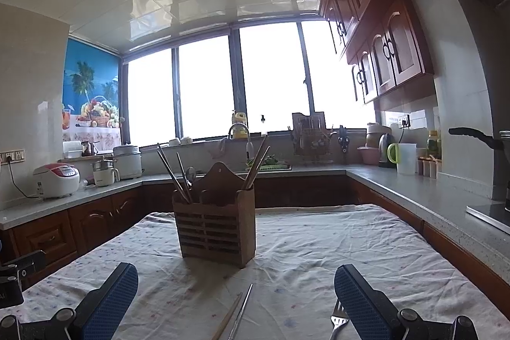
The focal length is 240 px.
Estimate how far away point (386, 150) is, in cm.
127.7
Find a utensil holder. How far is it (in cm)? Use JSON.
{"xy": [213, 233], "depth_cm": 42.2}
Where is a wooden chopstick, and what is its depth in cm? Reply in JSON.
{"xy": [217, 333], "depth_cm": 24.4}
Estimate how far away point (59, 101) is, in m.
1.386
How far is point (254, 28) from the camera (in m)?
1.938
